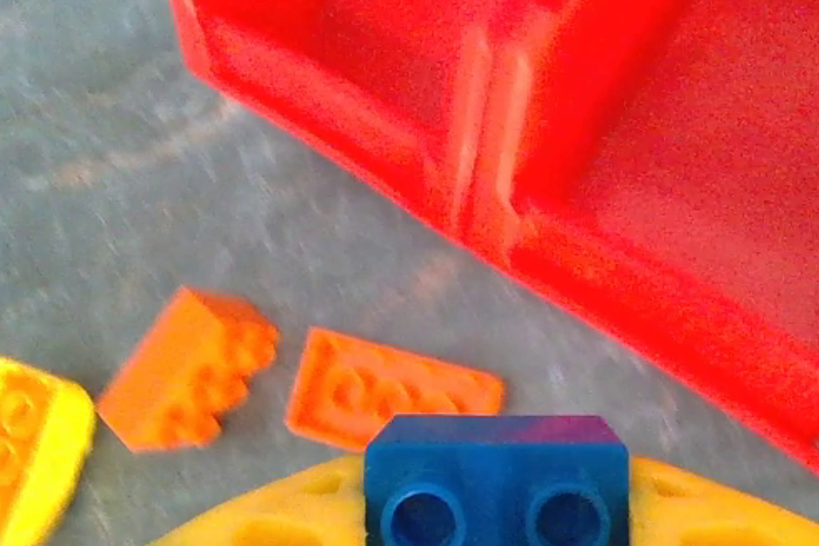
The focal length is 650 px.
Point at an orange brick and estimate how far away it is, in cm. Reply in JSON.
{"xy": [187, 374], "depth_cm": 19.9}
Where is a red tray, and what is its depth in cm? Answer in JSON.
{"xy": [709, 91], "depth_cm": 20.5}
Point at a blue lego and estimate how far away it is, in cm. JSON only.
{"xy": [497, 516], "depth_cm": 7.6}
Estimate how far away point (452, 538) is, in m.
0.073
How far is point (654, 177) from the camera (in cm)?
20.4
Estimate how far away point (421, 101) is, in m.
0.230
